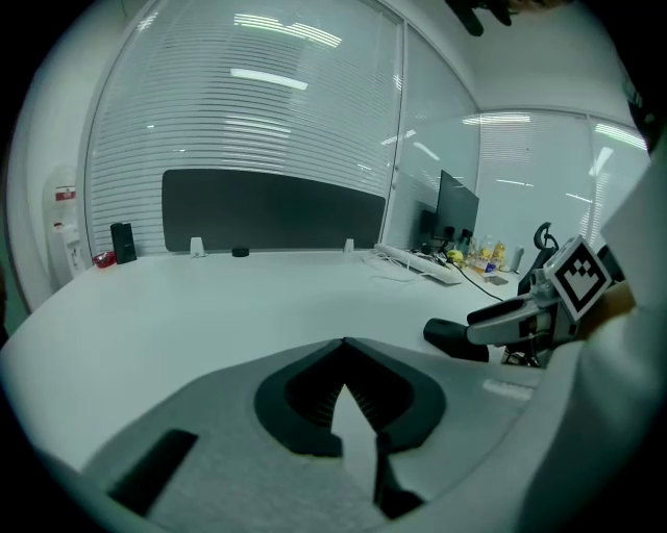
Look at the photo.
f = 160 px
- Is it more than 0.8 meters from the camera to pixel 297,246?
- no
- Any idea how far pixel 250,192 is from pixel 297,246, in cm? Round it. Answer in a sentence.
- The segment joining pixel 250,192 and pixel 297,246 has a length of 23 centimeters.
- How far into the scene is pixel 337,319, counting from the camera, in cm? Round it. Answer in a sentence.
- Relative to the camera, pixel 337,319 sits at a depth of 24 centimeters.
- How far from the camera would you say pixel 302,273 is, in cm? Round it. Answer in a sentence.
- Pixel 302,273 has a depth from the camera of 39 centimeters.
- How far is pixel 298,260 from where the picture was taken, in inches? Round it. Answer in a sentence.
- From the viewpoint of this photo, pixel 298,260 is 18 inches away.
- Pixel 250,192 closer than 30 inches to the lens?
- yes
